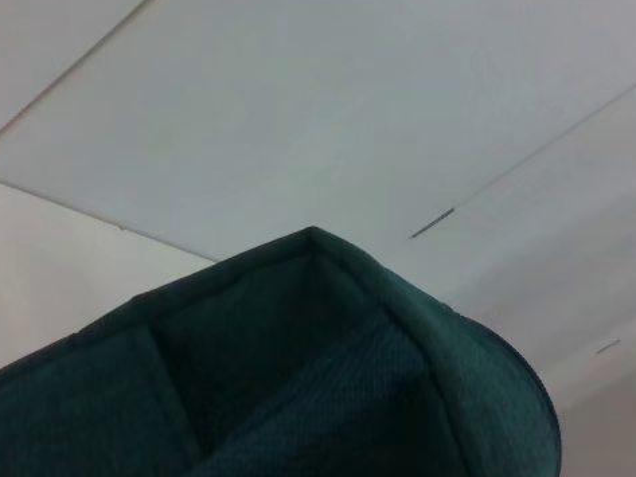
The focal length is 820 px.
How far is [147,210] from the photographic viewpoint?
520 mm

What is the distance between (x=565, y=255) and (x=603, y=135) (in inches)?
9.29

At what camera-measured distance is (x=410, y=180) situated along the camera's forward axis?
2.030 feet

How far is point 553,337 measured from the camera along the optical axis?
3.753 ft

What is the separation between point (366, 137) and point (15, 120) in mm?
231

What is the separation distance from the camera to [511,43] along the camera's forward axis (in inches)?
20.57

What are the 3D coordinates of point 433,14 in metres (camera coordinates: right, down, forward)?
(0.066, -0.128, 0.468)

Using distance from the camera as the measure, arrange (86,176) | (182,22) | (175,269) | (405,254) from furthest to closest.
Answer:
(405,254) → (175,269) → (86,176) → (182,22)

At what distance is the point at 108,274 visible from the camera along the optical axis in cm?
48.5

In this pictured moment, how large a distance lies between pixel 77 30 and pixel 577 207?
0.549 metres

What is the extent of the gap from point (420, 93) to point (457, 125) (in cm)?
6.2

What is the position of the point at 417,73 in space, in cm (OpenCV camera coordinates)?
(6.2, -10.3, 50.9)

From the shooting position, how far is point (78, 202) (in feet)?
1.594

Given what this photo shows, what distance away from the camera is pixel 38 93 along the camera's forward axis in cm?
40.0

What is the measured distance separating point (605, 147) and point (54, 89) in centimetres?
47.8

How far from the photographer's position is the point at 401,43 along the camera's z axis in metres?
0.479

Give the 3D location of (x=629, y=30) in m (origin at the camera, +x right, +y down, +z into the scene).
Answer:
(0.210, -0.141, 0.565)

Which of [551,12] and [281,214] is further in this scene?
[281,214]

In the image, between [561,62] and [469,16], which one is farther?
[561,62]

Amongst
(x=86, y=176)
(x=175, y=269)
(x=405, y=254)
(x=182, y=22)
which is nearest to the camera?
(x=182, y=22)

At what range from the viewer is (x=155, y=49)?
40.5 centimetres

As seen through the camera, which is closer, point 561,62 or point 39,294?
point 39,294

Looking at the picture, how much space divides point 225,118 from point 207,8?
87mm
